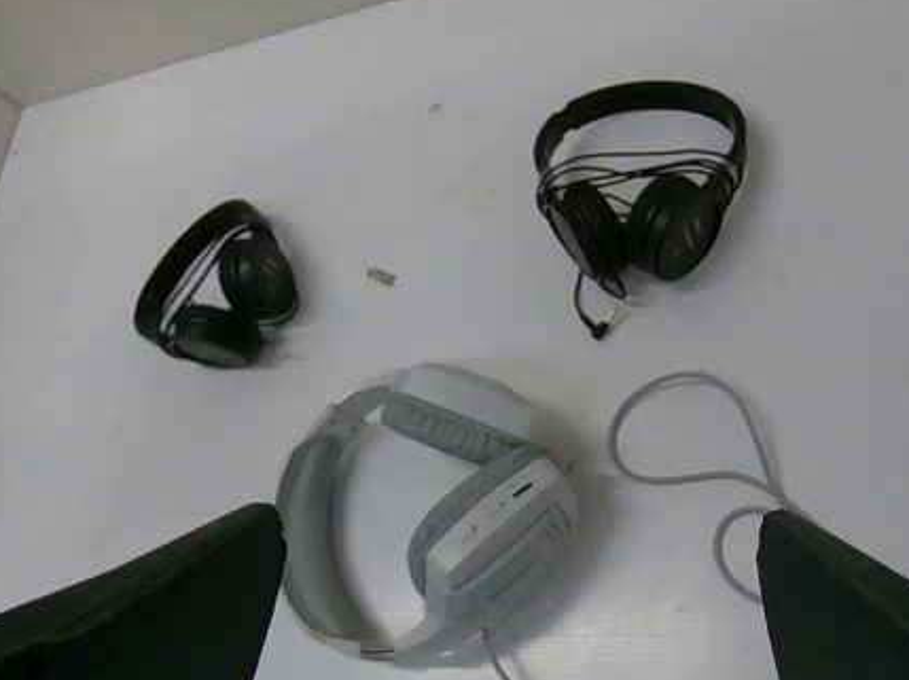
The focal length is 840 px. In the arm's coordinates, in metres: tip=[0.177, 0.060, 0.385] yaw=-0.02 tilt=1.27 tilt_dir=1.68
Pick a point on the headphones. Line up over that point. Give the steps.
Headphones: at (484, 547)
Where the gripper would land: (786, 678)
Error right in the picture ≈ -0.149 m
Error up in the picture ≈ 0.068 m
Picture right, in the arm's axes = (cos(yaw), sin(yaw)) = (cos(-0.02), sin(-0.02)) = (1.000, -0.020)
Picture up, in the arm's axes = (-sin(yaw), cos(yaw)) = (0.020, 1.000)
Move = error right × picture right + error up × picture up = -0.149 × (1.000, -0.020) + 0.068 × (0.020, 1.000) = (-0.148, 0.071) m
Target = tip + move = (0.177, 0.060) + (-0.148, 0.071) = (0.029, 0.131) m
Length of the move = √((-0.148)² + 0.071²) = 0.164 m
Lined up before the move (within 0.02 m)? 0.164 ≥ 0.02, so no
